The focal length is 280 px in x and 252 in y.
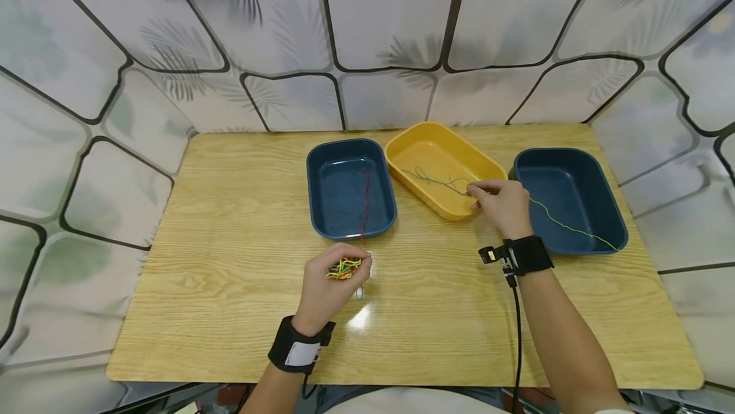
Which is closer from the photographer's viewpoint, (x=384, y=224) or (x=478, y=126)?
(x=384, y=224)

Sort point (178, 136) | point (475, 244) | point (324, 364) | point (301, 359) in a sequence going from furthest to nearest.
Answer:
point (178, 136) → point (475, 244) → point (324, 364) → point (301, 359)

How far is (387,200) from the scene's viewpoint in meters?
0.595

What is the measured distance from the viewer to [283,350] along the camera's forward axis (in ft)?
1.139

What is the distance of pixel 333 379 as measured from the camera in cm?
45.7

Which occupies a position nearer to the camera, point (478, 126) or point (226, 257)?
point (226, 257)

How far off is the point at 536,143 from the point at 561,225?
235 millimetres

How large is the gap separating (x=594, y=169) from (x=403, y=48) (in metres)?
0.458

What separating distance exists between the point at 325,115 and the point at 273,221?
28.6cm

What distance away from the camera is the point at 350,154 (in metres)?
0.613

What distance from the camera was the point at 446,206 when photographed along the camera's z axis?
583 mm

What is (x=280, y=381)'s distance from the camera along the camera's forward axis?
0.346 metres

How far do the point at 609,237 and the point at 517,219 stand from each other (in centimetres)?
25.1

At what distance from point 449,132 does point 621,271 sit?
444mm

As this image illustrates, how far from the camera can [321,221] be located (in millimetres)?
559

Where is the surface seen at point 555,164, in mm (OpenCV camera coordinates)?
(422, -104, 614)

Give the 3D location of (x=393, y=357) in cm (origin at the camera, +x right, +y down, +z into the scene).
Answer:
(4.6, 28.7, 47.4)

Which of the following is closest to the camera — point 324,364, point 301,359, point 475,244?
point 301,359

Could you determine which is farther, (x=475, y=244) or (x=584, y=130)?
(x=584, y=130)

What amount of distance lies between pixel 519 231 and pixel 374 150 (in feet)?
1.100

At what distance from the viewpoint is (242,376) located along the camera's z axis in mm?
474

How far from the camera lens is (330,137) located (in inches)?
26.84

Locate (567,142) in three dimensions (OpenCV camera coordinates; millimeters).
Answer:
(481, -169, 659)
